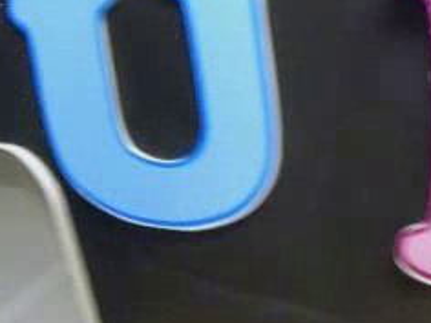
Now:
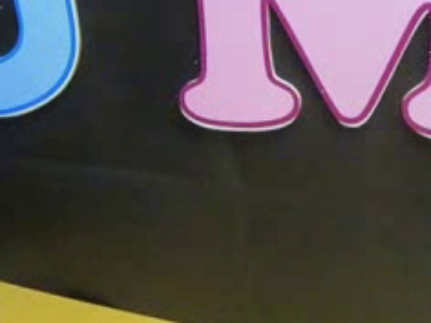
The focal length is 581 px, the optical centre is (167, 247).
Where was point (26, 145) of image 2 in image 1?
[201, 263]
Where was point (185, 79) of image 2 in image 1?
[408, 221]
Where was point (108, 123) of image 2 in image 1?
[302, 254]
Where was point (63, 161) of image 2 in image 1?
[244, 287]
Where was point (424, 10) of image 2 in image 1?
out of view
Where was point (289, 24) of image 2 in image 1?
out of view
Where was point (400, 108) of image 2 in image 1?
out of view
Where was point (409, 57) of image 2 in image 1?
out of view
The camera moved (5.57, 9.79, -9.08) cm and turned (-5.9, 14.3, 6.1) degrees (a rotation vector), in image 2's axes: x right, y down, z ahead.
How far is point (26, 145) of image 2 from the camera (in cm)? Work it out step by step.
Match in image 1: (201, 263)
Lens distortion: too large to triangulate
Estimated depth ≈ 66.2 cm
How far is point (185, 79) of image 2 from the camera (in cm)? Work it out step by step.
Match in image 1: (408, 221)
Lens distortion: too large to triangulate
Estimated depth ≈ 53.3 cm
